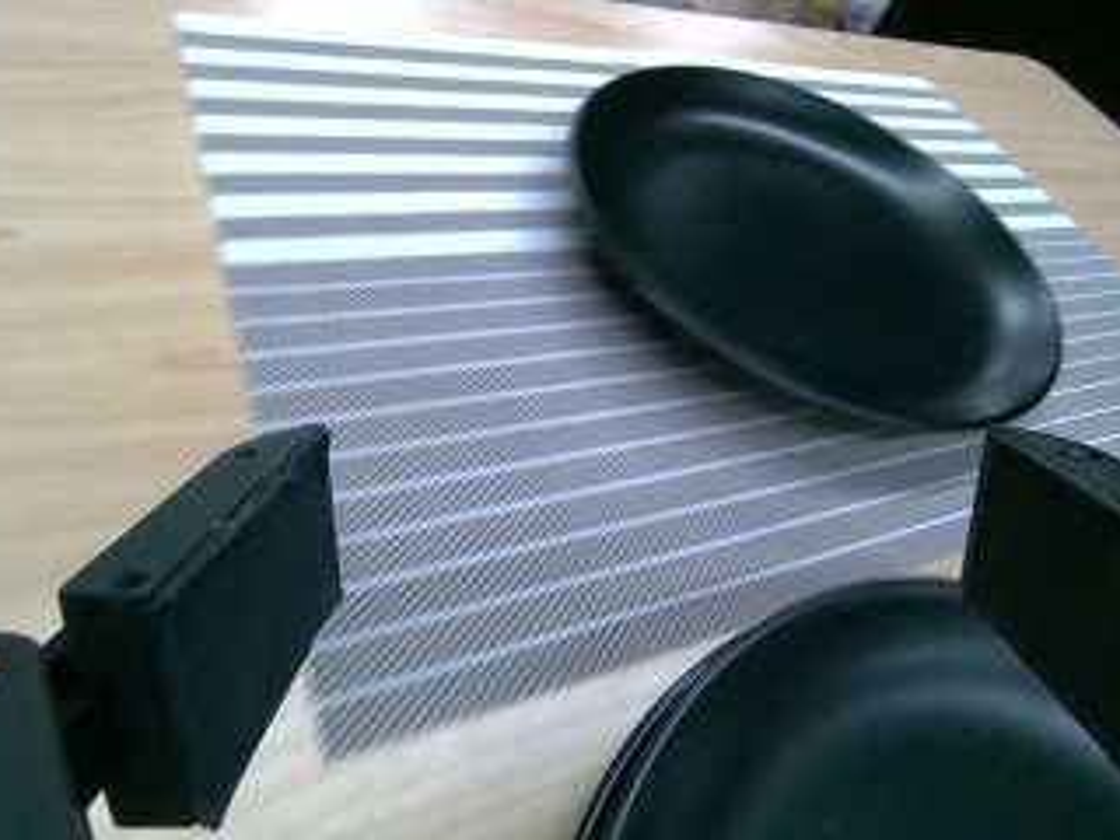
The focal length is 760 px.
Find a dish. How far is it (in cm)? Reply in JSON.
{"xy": [799, 239], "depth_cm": 32.8}
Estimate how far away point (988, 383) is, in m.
0.289
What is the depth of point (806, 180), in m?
0.356
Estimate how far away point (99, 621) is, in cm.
6.0
